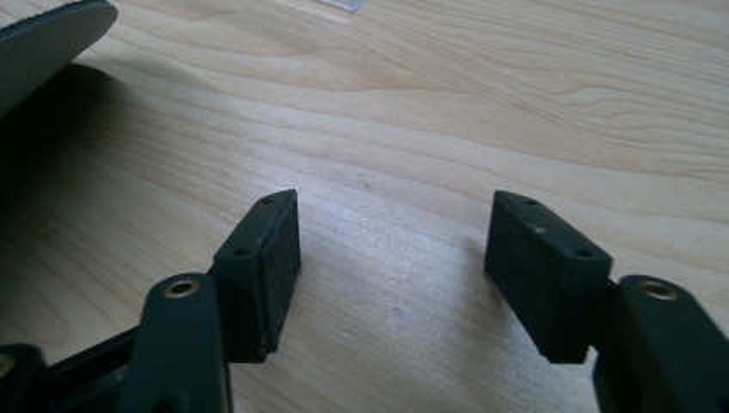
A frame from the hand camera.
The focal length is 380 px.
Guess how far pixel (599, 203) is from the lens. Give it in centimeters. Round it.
about 12 centimeters
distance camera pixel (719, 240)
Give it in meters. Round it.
about 0.11 meters
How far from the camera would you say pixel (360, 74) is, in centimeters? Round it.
about 15 centimeters
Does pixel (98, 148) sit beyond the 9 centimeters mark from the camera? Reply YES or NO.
YES
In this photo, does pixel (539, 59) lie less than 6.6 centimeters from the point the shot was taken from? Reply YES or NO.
NO
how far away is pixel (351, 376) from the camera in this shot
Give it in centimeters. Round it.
about 9 centimeters
